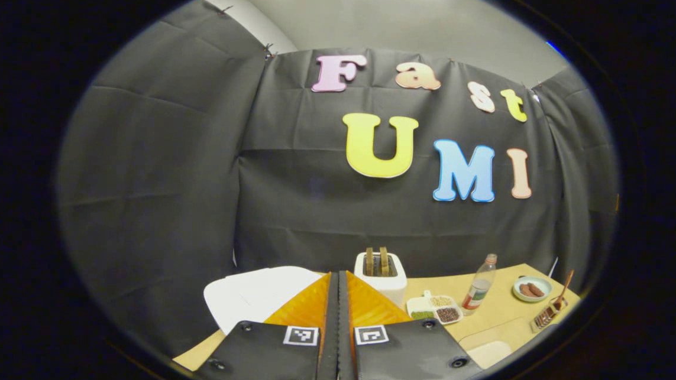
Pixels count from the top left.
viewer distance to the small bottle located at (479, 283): 13 in
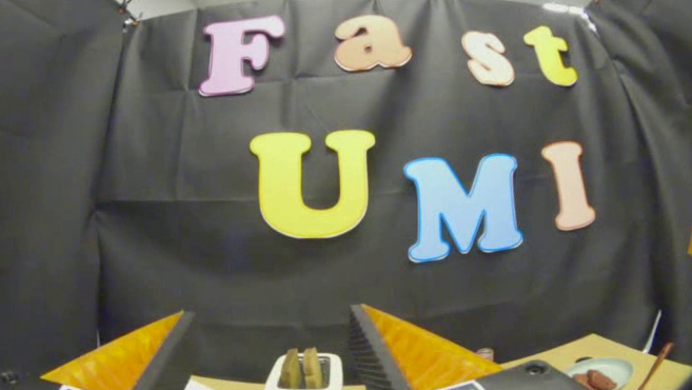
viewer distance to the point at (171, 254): 26 in
